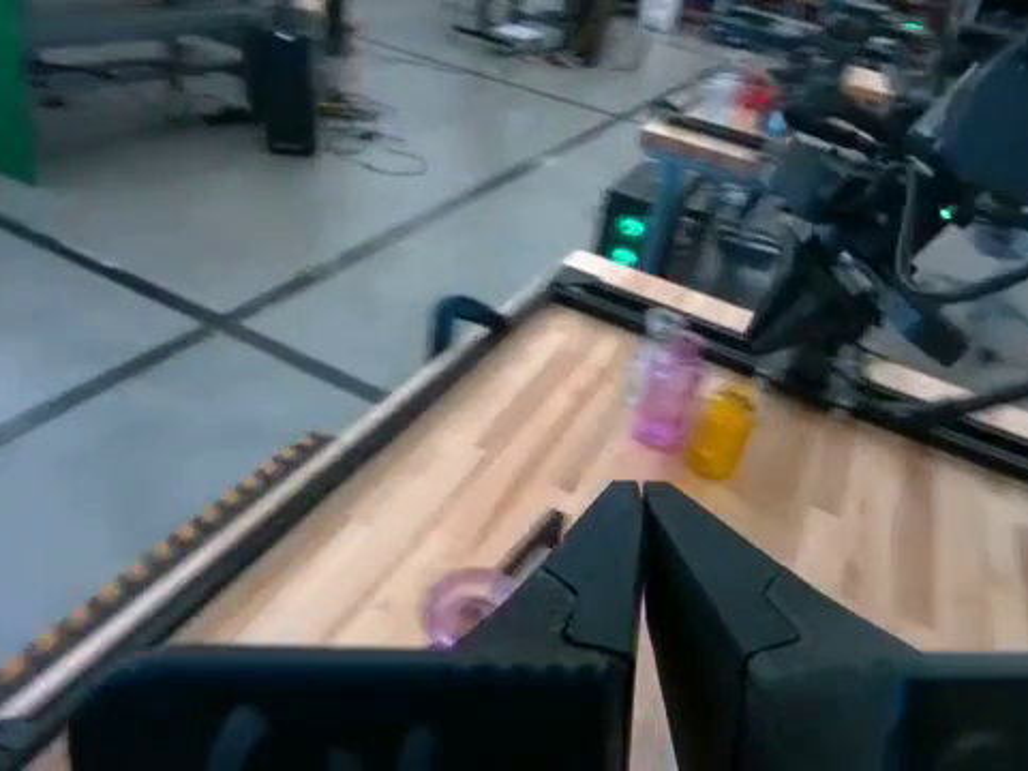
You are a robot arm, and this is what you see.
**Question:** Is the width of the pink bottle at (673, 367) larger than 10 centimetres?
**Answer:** no

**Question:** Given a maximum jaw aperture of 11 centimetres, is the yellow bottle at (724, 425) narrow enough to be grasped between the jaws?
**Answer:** yes

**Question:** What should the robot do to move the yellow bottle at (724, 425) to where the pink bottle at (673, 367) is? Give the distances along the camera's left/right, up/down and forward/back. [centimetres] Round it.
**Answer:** left by 5 centimetres, up by 6 centimetres, forward by 2 centimetres

